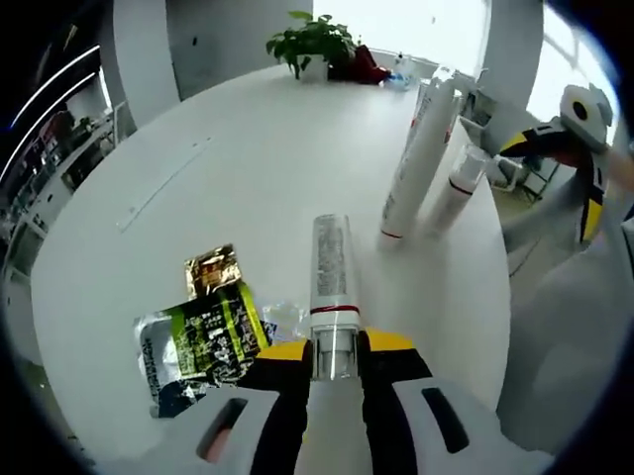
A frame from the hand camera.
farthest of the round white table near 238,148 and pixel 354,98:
Pixel 354,98
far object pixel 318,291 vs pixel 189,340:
Pixel 189,340
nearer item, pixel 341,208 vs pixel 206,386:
Pixel 206,386
